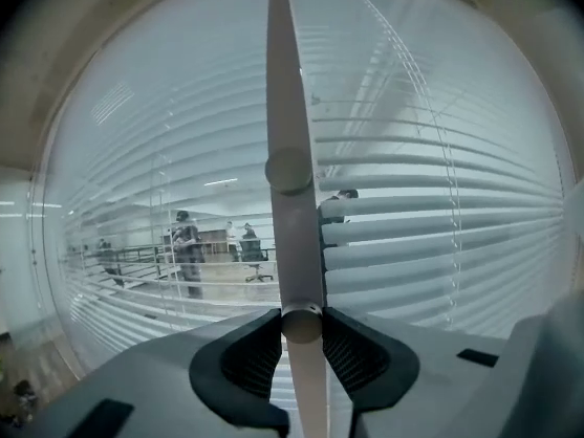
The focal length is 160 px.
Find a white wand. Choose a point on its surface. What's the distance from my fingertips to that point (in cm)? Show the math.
Where the fingertips would meet: pixel (312, 306), depth ≈ 11.0 cm
White wand: pixel (288, 124), depth ≈ 9.2 cm
Ahead = object depth − fingertip depth = 9.2 − 11.0 = -1.8 cm
Right of the fingertips ≈ -1.6 cm
Down from the fingertips ≈ -12.6 cm
Total distance = √(ahead² + right² + down²) = √((-1.8)² + (-1.6)² + (-12.6)²) = 12.8 cm
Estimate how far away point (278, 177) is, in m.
0.087
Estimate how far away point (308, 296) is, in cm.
9.5
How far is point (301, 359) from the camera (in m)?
0.094
